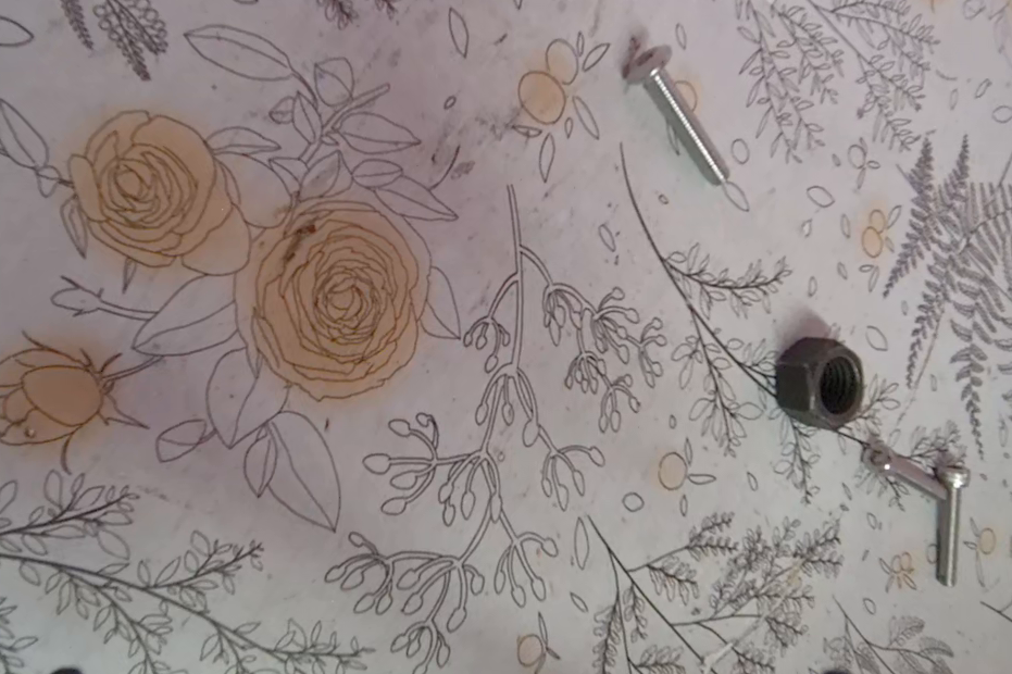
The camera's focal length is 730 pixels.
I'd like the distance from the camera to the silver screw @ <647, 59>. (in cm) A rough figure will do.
18 cm, roughly.

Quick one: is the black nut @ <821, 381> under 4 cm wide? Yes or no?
Yes.

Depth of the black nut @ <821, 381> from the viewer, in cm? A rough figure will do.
Maybe 20 cm.

